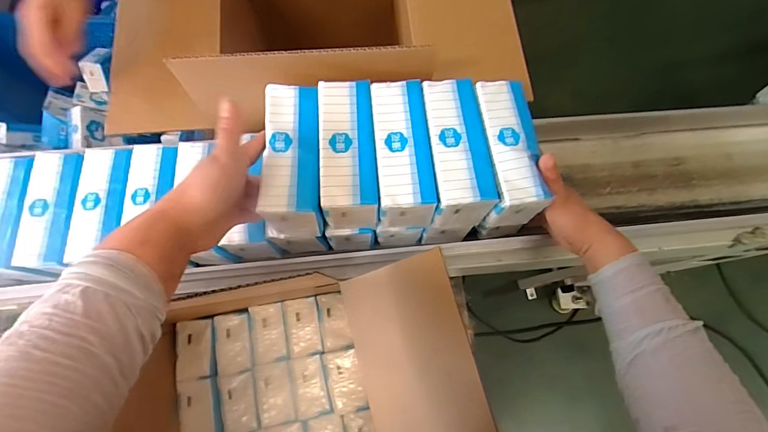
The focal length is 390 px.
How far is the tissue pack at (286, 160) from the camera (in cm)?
41.2
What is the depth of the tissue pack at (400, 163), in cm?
42.1
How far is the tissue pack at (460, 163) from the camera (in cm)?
42.3
